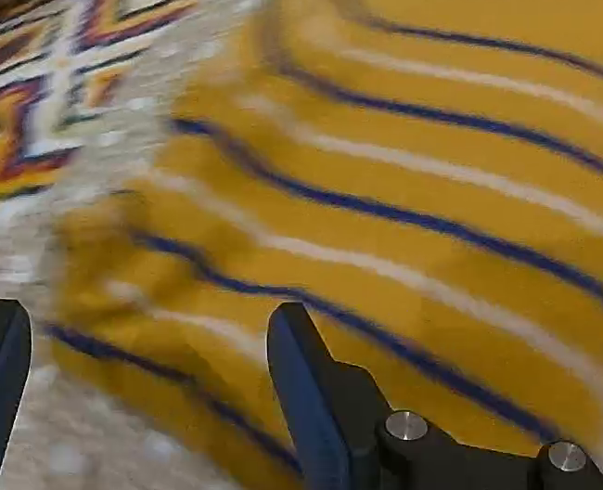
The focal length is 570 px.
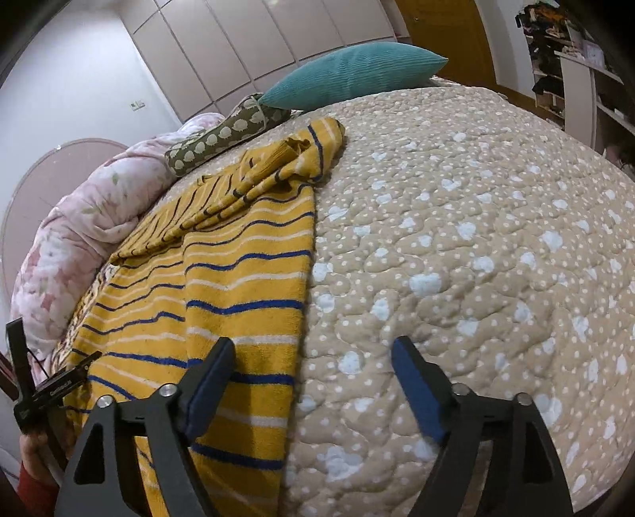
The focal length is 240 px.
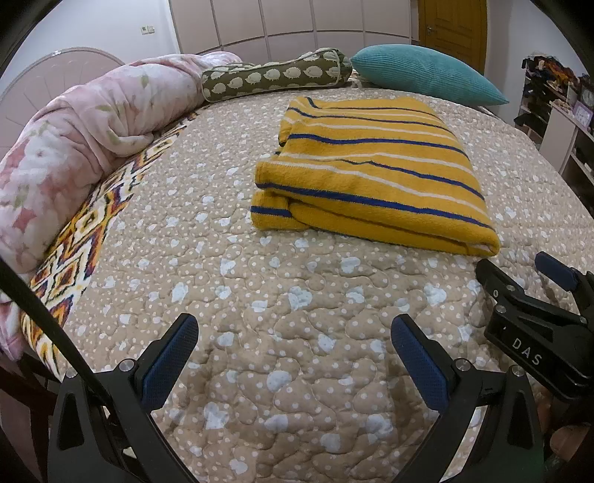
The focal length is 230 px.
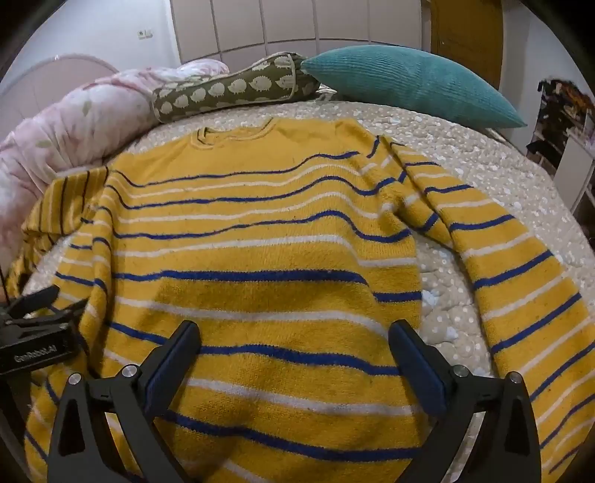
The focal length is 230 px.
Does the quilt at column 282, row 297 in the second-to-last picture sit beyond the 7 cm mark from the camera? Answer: yes
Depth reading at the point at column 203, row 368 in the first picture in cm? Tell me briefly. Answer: 19.5 cm.
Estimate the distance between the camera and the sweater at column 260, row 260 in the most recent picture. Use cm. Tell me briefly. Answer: Estimated at 12.0 cm.
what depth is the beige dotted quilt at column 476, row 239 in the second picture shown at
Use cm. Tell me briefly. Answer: Somewhere near 12.1 cm.
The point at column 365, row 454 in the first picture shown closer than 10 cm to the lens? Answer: yes
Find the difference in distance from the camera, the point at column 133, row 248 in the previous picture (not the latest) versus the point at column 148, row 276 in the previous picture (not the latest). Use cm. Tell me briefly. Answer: by 2.9 cm
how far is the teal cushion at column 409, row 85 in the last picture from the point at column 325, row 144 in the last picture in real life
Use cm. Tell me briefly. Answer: Estimated: 24.5 cm.
